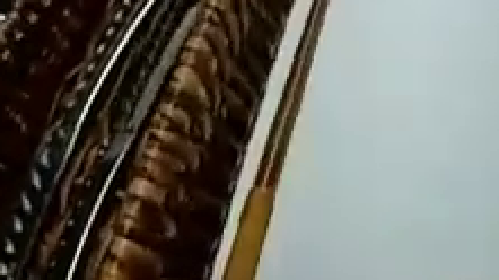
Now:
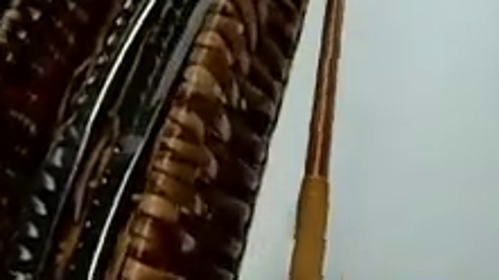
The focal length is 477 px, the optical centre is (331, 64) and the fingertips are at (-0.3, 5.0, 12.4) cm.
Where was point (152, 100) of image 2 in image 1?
[137, 107]
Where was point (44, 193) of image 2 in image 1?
[31, 189]
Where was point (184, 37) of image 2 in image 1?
[170, 48]
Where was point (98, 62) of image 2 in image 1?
[88, 68]
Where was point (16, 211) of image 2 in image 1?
[4, 204]
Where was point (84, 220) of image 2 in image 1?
[68, 217]
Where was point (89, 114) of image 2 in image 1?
[77, 116]
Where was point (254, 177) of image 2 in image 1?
[231, 179]
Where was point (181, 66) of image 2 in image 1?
[170, 69]
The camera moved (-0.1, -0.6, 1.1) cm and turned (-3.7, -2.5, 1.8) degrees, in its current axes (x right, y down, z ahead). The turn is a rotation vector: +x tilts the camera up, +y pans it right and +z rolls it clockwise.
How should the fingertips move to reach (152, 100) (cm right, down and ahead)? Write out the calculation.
Match in image 1: (137, 107)
Lens distortion: significant, but it mostly cancels in the depth
Without the rotation = (137, 107) rotated by (3.7, 2.5, -1.8) degrees = (163, 81)
Parallax in y = 81 - 100 = -19 px
Pixels from centre = 81 - 64 = 17 px
Depth = (focal length * move down - pixels from centre * move ahead) / parallax = (477 * (-0.6) - 17 * 1.1) / (-19) = (-286.2 - 18.7) / (-19) = -304.9 / (-19) = 16.0 cm
Right of the camera ≈ -6.4 cm
Down from the camera ≈ 1.3 cm
From the fingertips = (right, down, depth) - fingertips = (-6.4, 1.3, 16.0) - (-0.3, 5.0, 12.4) = (-6.1, -3.7, 3.6) cm
Between the fingers? no
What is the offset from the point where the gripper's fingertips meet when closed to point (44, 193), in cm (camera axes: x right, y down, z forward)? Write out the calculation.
Match in image 1: (31, 189)
Lens distortion: too large to triangulate
Estimated depth ≈ 14.0 cm
Right of the camera ≈ -10.0 cm
Down from the camera ≈ 4.5 cm
From the fingertips = (right, down, depth) - fingertips = (-10.0, 4.5, 14.0) - (-0.3, 5.0, 12.4) = (-9.7, -0.5, 1.6) cm
Between the fingers? no
